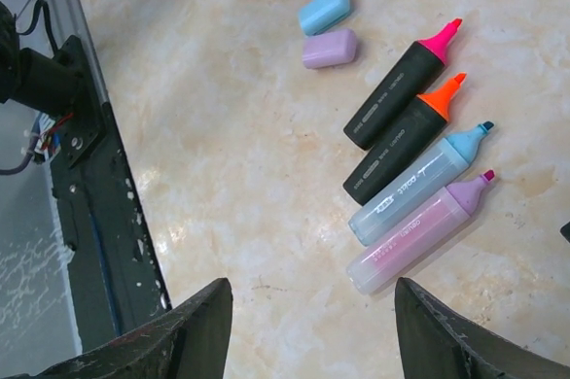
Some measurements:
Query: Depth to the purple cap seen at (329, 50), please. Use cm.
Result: Approximately 30 centimetres
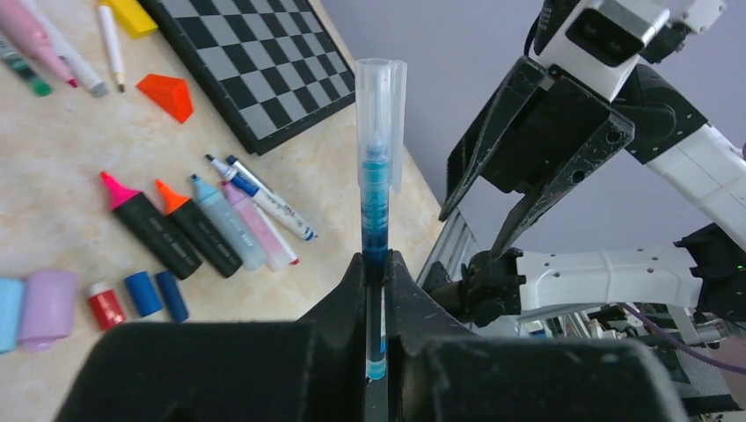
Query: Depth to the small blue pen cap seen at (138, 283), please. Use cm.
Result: Approximately 27 centimetres
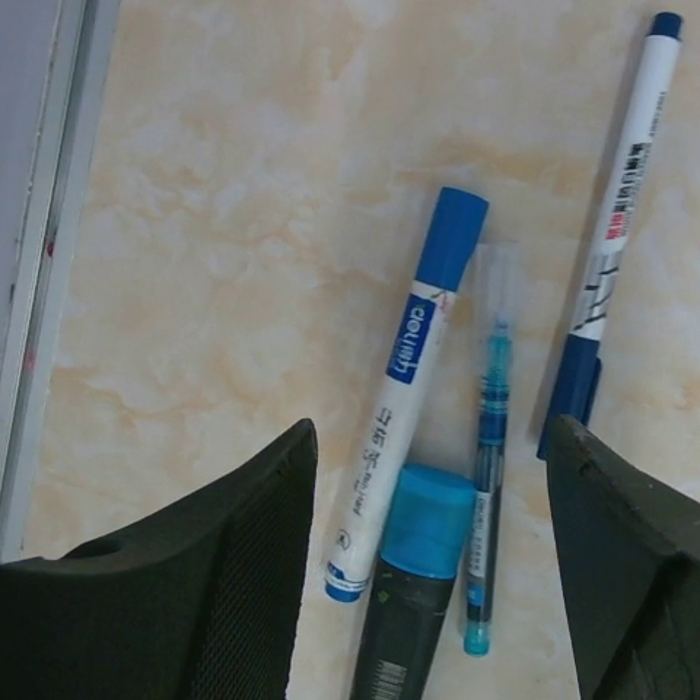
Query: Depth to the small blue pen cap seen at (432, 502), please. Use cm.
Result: Approximately 21 centimetres
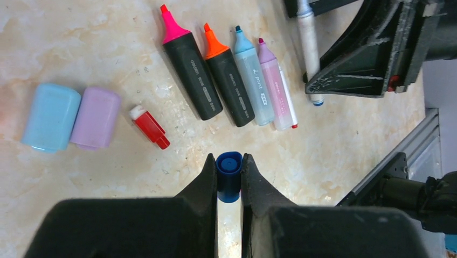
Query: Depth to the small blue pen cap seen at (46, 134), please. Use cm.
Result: Approximately 14 centimetres
